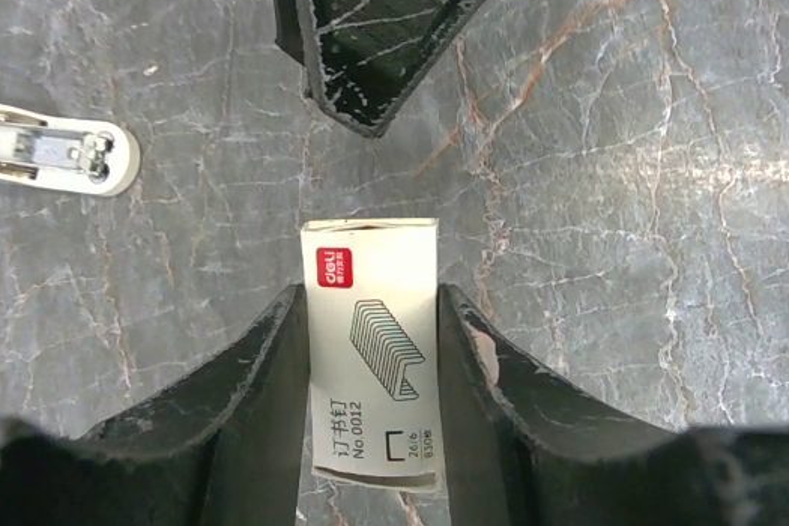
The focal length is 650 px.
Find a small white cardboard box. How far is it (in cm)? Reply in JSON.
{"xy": [368, 256], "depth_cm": 13.3}
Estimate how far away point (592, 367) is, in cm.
19.4
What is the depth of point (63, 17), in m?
0.261
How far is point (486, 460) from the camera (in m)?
0.078
